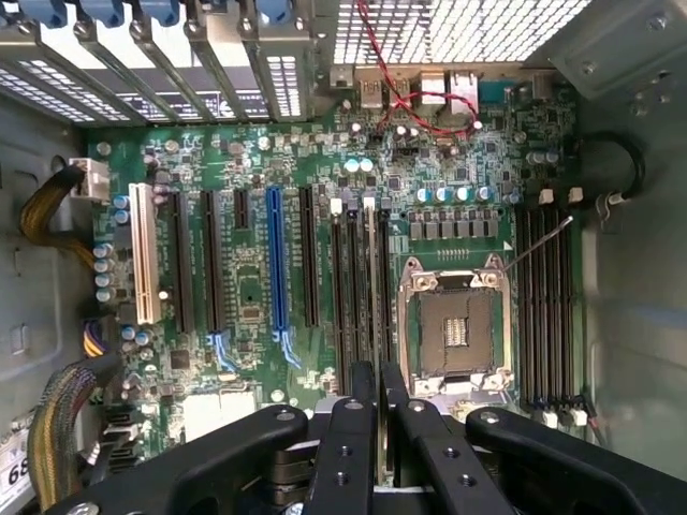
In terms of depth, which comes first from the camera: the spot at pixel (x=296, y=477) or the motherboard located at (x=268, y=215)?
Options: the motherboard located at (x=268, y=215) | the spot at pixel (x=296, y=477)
the spot at pixel (x=296, y=477)
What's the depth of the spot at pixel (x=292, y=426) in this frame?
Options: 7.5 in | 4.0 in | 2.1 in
4.0 in
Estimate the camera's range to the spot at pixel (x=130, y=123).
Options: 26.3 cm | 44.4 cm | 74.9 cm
26.3 cm
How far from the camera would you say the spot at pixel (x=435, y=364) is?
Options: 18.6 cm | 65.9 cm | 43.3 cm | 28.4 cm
28.4 cm
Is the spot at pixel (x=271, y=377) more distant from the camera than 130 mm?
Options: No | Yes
Yes
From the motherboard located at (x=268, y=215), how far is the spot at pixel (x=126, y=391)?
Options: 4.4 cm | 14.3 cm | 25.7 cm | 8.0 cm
14.3 cm
